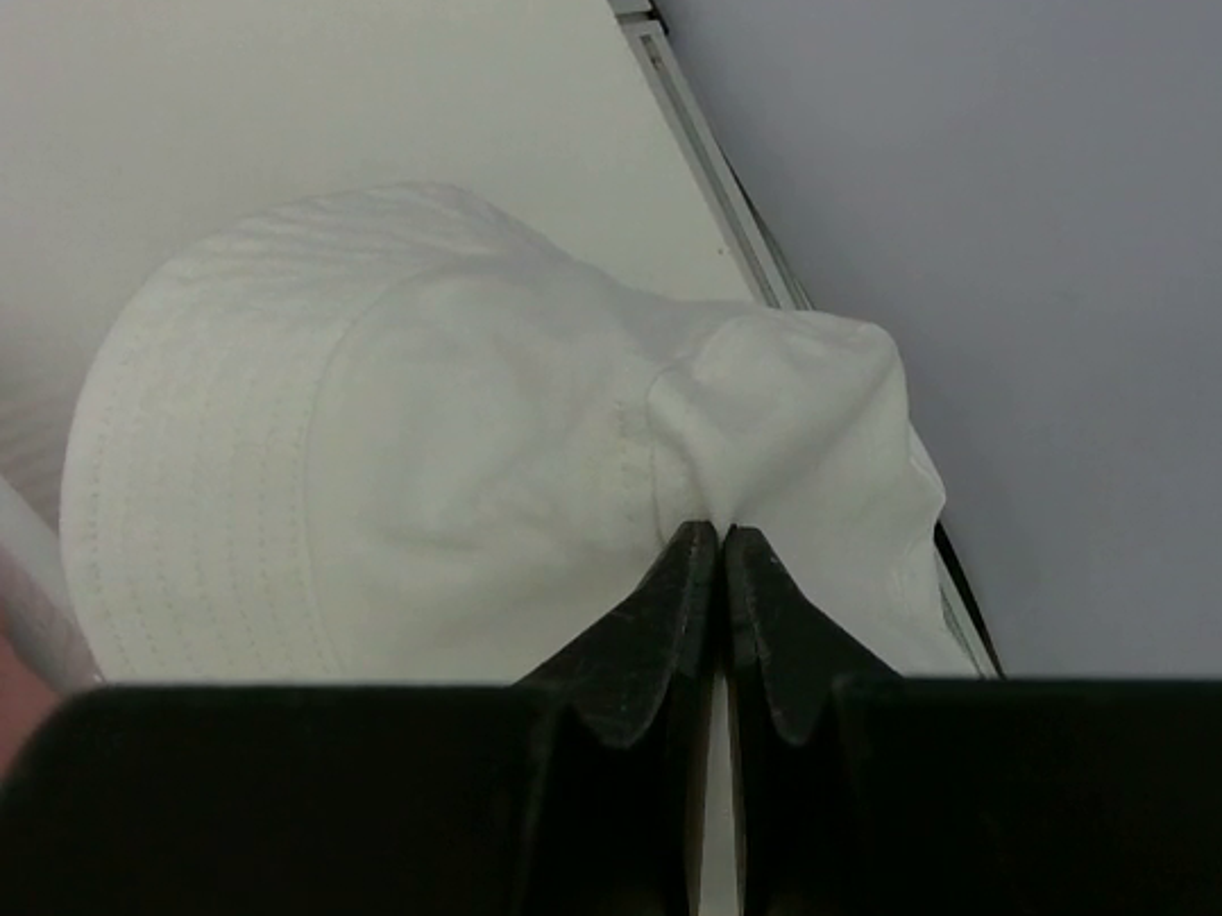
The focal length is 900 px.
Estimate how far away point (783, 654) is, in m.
0.088
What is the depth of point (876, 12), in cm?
48.8
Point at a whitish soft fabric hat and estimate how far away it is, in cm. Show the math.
Location: (391, 443)
Endpoints: (73, 433), (910, 433)
Span in pixels = 910 - 73 = 837 px
Physical span ≈ 16.3 cm
Distance from the camera = focal length · physical span / span in pixels = 900 · 16.3 / 837 = 17.5 cm
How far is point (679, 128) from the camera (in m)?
0.595
